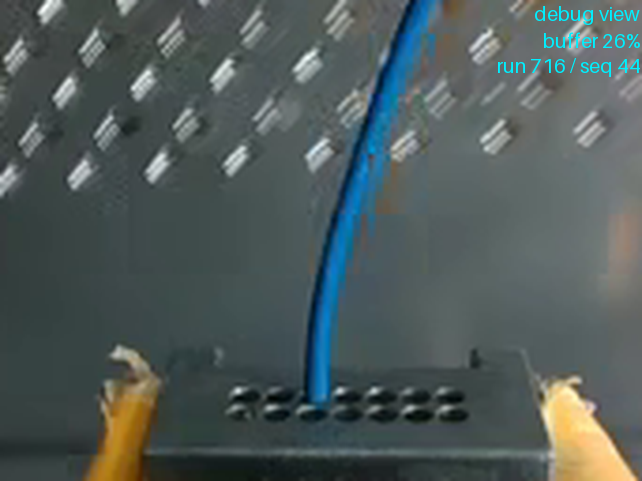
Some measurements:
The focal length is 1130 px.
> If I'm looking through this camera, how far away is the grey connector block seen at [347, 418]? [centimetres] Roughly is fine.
12
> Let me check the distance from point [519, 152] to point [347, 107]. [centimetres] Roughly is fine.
4
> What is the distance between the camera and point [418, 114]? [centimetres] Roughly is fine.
25
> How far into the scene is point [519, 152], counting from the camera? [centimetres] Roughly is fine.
25
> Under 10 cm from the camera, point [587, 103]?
nope
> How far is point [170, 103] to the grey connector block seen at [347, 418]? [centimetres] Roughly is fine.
15
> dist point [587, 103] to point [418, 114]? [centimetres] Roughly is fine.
4
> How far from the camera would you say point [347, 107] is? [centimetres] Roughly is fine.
25
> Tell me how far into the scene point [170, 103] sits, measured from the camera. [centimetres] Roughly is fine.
26
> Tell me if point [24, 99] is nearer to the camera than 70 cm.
yep
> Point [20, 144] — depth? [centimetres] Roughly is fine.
28
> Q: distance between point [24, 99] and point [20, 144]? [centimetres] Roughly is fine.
1
